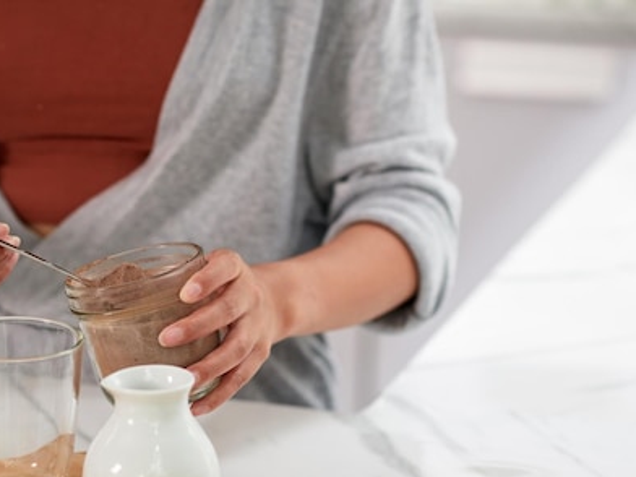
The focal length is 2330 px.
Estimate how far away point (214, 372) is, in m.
1.34
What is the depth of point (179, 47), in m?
1.66
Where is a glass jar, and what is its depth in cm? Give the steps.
Pixel: (138, 307)
Endpoints: (114, 253), (190, 399)
Size in the image = sqrt((190 - 114)^2 + (399 - 253)^2) = 165 px
True size: about 9.3 cm
Distance from the camera = focal length * true size / size in the image = 2330 * 9.3 / 165 = 131.3 cm
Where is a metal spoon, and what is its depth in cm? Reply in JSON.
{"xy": [44, 262], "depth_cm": 134.2}
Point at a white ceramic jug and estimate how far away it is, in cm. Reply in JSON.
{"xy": [151, 468], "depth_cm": 121.8}
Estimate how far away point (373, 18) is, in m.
1.63
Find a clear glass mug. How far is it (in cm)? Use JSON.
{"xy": [4, 409], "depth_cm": 128.5}
